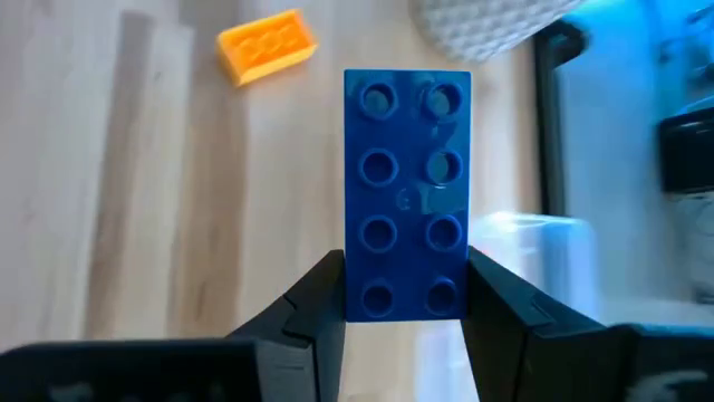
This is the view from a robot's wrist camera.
After a quarter turn clockwise, is the small orange block seen at 269,44 above or below the blue block seen at 407,106? above
When the blue block seen at 407,106 is pulled away from the small orange block seen at 269,44, which side of the blue block seen at 407,106 goes first, left or right? right
If an ultrasonic sensor beside the lens pinged both, which echo would return first: the small orange block seen at 269,44 or the blue block seen at 407,106? the blue block
In the OpenGL convention, where the camera looks down the negative z axis, which object has a z value nearer to zero, the small orange block seen at 269,44 or the blue block seen at 407,106? the blue block
